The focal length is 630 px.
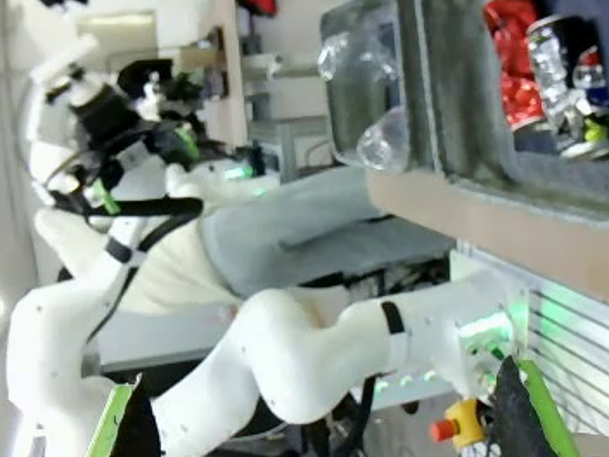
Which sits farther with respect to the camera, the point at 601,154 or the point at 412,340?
the point at 412,340

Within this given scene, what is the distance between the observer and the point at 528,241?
24.59 inches

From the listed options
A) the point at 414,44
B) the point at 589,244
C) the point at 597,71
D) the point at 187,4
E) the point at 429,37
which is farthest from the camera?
the point at 187,4

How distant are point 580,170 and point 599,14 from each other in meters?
0.137

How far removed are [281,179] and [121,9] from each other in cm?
447.4

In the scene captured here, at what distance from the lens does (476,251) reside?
1017 millimetres

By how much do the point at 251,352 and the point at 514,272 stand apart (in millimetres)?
399

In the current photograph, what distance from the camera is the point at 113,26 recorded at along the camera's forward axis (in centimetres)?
582.4

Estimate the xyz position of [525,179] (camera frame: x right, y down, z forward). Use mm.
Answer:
(217, -48, 595)

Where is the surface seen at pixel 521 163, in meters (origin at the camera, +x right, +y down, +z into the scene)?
(0.215, -0.064, 0.599)

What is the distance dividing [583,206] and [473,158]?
183 mm

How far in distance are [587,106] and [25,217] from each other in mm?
5658

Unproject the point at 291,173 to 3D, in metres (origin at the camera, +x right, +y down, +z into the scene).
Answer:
(-0.046, -0.190, 2.203)

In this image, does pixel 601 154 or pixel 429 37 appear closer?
pixel 601 154

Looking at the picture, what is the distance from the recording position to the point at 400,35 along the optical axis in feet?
2.135

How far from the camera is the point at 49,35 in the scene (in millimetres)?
5622

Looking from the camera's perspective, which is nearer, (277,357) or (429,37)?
(429,37)

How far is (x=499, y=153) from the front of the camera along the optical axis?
0.623 m

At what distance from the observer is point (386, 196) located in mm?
997

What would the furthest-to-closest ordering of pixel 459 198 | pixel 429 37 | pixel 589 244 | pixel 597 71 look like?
pixel 459 198 → pixel 429 37 → pixel 589 244 → pixel 597 71

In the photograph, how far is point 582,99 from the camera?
18.19 inches

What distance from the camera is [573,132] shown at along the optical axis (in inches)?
19.11

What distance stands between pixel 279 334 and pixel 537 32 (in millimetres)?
522
